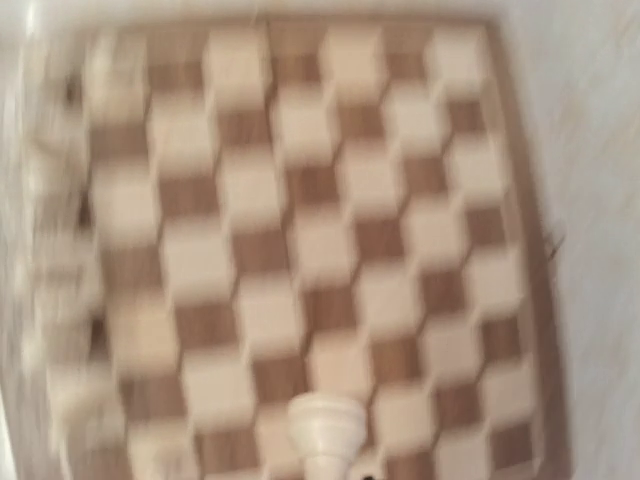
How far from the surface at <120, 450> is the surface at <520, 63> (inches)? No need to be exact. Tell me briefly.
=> Close to 12 inches.
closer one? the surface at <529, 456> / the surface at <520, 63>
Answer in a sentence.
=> That's the surface at <529, 456>.
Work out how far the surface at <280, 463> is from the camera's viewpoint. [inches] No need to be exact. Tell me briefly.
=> Roughly 9 inches from the viewpoint.
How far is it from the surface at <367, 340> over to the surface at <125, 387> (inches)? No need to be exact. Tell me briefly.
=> About 4 inches apart.
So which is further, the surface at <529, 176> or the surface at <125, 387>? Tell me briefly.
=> Looks like the surface at <529, 176>.
